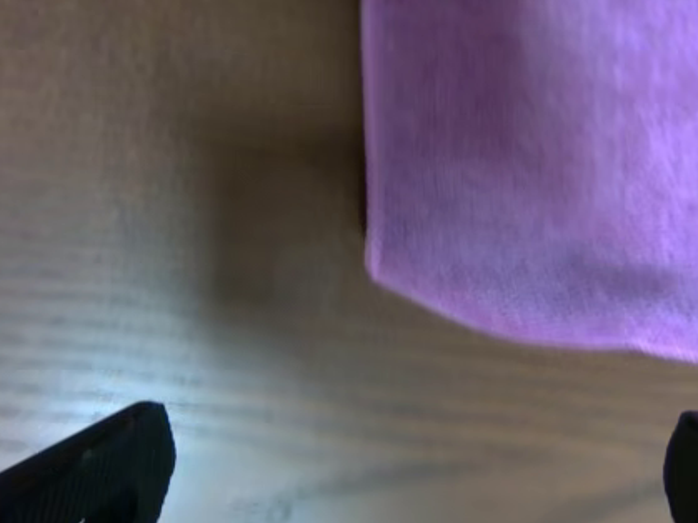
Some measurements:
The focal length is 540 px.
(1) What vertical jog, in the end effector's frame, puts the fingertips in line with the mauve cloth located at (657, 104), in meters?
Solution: The gripper should go 0.029 m up.
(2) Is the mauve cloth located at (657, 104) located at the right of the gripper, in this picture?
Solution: yes
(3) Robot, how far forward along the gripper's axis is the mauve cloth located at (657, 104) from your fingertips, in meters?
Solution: That'd be 0.139 m.
